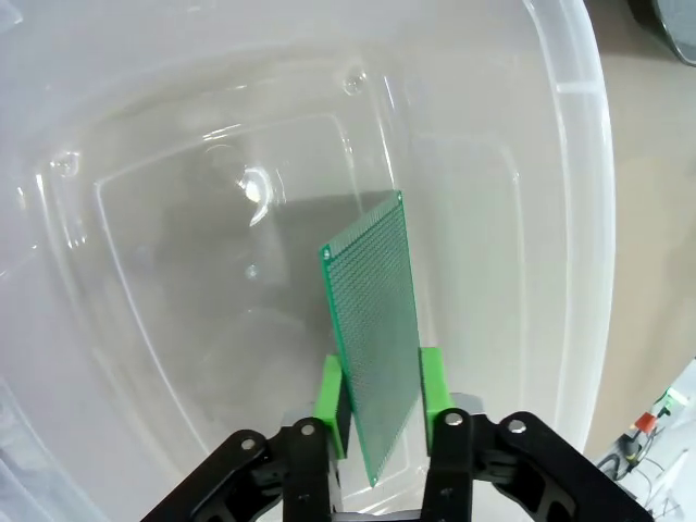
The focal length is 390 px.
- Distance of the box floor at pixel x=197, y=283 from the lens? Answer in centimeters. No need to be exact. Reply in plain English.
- The box floor at pixel x=197, y=283 sits 17 centimetres from the camera.
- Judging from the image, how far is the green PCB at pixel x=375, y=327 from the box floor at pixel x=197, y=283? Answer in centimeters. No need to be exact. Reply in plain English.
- The distance separating the green PCB at pixel x=375, y=327 and the box floor at pixel x=197, y=283 is roughly 8 centimetres.
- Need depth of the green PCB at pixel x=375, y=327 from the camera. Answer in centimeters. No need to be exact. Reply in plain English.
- The depth of the green PCB at pixel x=375, y=327 is 15 centimetres.
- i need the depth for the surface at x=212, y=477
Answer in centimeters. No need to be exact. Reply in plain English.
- The camera's distance to the surface at x=212, y=477 comes out to 9 centimetres.
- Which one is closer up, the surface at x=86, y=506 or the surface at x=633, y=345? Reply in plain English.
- Weighing the surface at x=86, y=506 against the surface at x=633, y=345 for camera distance, the nearer is the surface at x=86, y=506.
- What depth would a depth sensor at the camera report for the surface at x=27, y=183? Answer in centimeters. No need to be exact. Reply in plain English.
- The surface at x=27, y=183 has a depth from the camera of 13 centimetres.
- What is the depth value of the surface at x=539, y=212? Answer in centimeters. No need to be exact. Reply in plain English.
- The surface at x=539, y=212 appears at a camera distance of 13 centimetres.
